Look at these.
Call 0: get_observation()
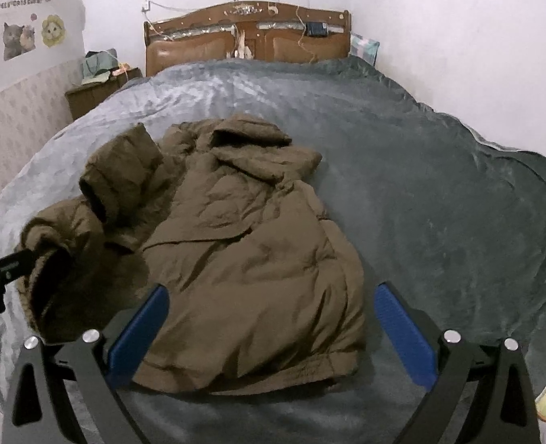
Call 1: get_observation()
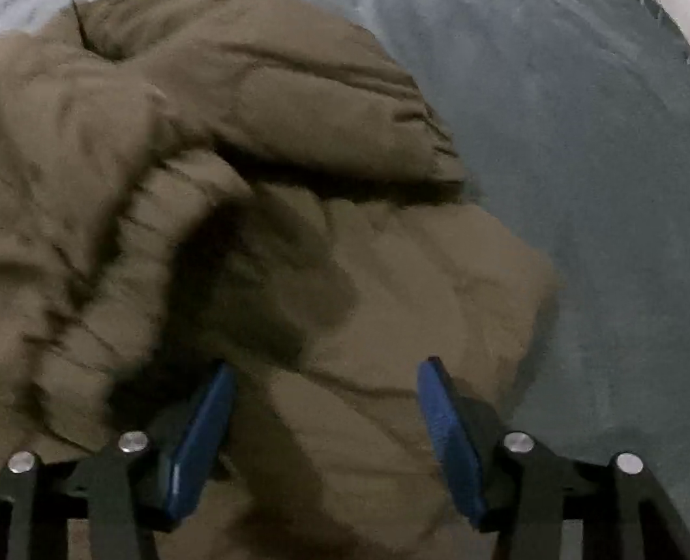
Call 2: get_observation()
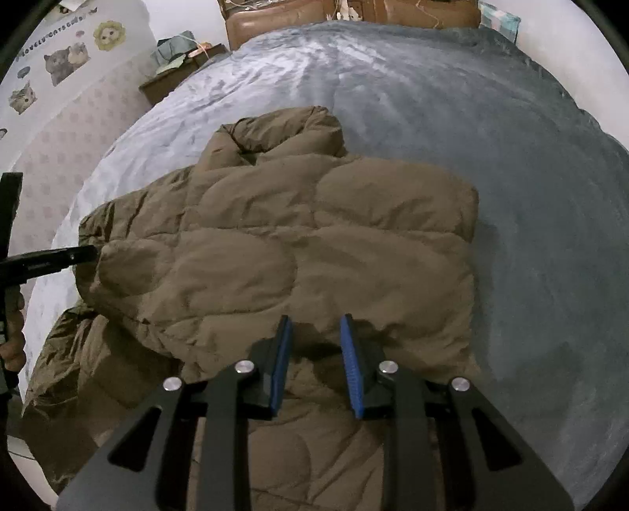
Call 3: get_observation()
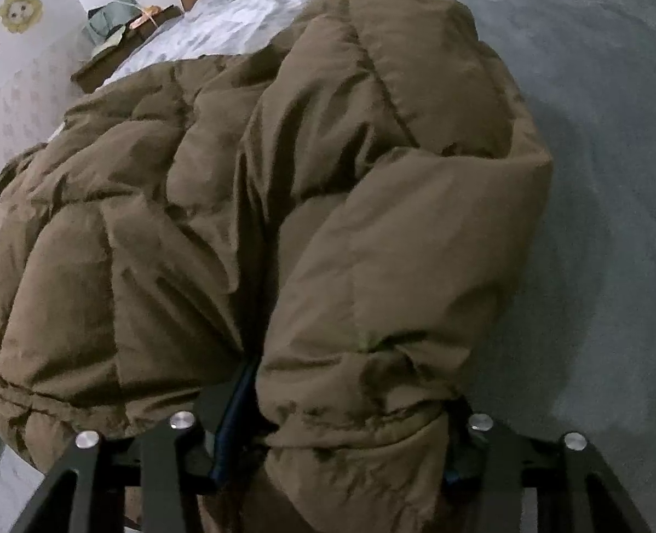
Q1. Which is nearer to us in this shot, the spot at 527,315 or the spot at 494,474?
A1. the spot at 494,474

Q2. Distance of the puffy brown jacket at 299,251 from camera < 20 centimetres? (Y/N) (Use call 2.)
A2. Y

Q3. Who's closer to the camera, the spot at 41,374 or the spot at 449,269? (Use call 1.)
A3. the spot at 41,374

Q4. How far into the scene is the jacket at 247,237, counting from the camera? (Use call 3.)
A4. around 12.2 centimetres

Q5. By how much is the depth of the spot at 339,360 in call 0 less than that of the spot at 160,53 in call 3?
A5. 50.1 centimetres

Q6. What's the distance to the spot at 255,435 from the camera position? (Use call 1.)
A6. around 12.4 centimetres

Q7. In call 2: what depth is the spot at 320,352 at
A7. around 12.4 centimetres

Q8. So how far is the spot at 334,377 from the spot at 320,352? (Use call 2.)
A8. around 1.6 centimetres

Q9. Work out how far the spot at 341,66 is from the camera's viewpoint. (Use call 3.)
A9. around 11.5 centimetres

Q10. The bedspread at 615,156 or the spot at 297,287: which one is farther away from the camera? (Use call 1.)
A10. the bedspread at 615,156

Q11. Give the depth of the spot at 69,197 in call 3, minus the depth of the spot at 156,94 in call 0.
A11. -95.7 centimetres

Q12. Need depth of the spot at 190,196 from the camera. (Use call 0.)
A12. around 41.5 centimetres

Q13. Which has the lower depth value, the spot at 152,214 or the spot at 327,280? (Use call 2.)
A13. the spot at 327,280

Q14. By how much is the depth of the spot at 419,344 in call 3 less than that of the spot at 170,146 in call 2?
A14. 35.5 centimetres

